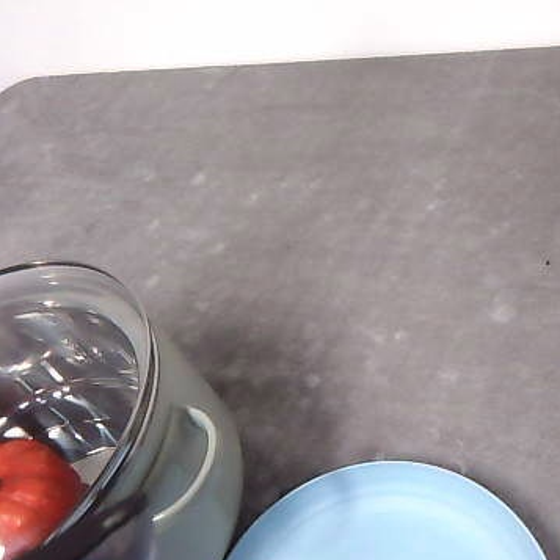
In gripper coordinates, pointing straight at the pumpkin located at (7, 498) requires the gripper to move down.
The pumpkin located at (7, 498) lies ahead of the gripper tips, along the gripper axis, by 22cm.
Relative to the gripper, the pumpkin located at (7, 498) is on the left.
